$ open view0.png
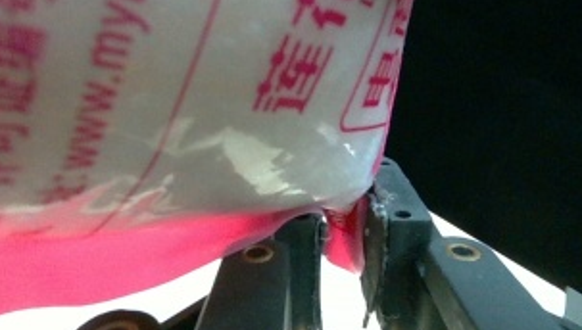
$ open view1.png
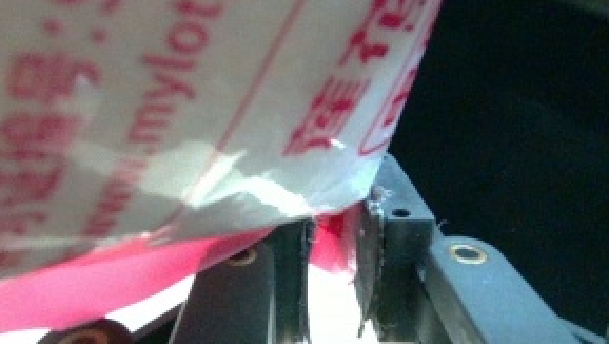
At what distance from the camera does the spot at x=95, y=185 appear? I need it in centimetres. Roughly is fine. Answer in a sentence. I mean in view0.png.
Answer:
The spot at x=95, y=185 sits about 7 cm away.
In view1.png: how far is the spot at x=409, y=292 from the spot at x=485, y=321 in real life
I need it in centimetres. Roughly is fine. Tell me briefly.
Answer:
Roughly 2 cm.
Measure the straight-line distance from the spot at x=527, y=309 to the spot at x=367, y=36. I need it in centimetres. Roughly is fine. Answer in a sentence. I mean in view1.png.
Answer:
That's roughly 4 cm.
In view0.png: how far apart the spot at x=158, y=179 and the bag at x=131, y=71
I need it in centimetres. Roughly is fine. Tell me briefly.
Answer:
~2 cm
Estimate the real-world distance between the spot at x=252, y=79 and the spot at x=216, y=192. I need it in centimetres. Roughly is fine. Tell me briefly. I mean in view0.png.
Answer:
Just about 2 cm.
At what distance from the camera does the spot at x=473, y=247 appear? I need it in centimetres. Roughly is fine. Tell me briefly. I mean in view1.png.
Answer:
8 cm from the camera.
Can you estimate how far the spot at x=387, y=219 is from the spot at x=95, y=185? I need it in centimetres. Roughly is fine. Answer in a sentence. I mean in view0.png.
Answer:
It comes to 5 cm.
